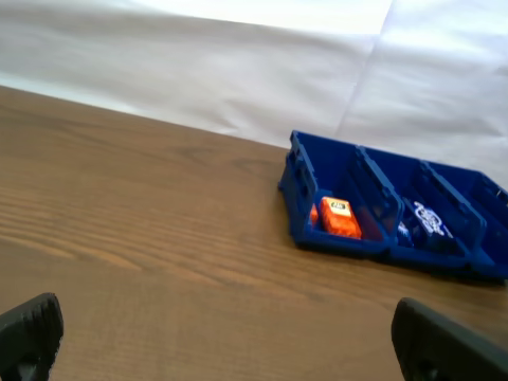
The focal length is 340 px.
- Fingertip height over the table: 16.4 centimeters
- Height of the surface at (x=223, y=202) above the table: 0.0 centimeters
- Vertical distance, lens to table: 24.5 centimeters
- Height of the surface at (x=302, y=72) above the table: 13.7 centimeters
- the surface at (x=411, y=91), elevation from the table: 14.9 centimeters
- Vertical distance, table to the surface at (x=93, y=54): 8.8 centimeters
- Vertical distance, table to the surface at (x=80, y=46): 9.5 centimeters
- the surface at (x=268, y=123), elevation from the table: 4.3 centimeters
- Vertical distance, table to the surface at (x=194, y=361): 0.0 centimeters
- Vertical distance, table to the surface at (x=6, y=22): 10.6 centimeters
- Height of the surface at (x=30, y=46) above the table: 7.7 centimeters
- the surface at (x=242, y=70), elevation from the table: 11.9 centimeters
